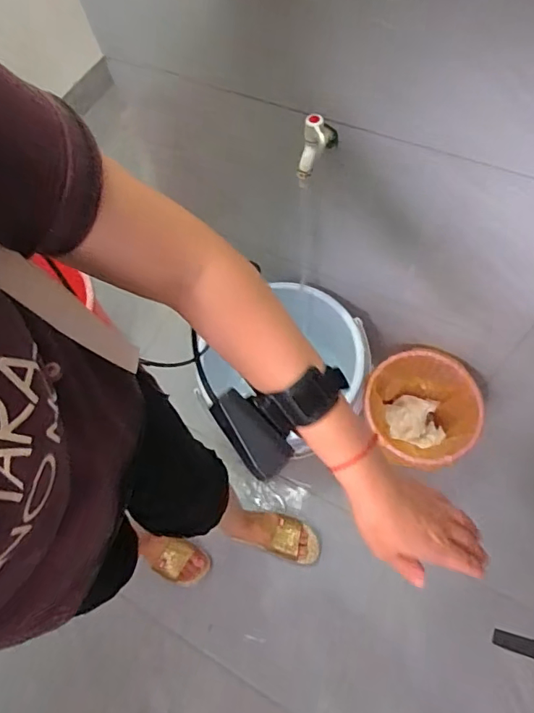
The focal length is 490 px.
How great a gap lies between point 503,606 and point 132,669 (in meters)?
0.819

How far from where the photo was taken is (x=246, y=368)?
37.1 cm

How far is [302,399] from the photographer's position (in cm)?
35.7

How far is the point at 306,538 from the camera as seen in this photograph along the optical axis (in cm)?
114.6

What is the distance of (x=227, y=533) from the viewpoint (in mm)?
1138

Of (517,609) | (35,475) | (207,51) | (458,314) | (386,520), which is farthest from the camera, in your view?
(517,609)

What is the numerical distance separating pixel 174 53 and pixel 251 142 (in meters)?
0.167

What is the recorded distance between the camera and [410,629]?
1.057 metres

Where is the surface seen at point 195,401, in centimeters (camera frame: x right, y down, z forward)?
(-14.7, 8.8, 101.5)

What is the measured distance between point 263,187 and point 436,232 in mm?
294

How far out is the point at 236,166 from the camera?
80.2 centimetres

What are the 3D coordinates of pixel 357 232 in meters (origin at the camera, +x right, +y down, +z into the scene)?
(0.161, -0.224, 0.859)

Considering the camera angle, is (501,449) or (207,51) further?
(501,449)

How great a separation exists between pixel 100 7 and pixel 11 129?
0.604 metres

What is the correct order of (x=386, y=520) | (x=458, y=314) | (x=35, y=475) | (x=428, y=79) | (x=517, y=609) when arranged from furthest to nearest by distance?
(x=517, y=609) → (x=458, y=314) → (x=428, y=79) → (x=386, y=520) → (x=35, y=475)

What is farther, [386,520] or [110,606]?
[110,606]

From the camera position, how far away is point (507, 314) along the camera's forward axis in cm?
86.6

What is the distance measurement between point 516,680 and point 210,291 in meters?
1.010

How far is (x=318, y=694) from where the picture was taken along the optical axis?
42.22 inches

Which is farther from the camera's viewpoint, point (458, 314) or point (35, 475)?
point (458, 314)

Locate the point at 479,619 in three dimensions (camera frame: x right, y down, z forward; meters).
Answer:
(0.426, 0.523, 1.023)

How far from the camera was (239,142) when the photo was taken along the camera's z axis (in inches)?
30.11

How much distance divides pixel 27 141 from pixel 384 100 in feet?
1.672
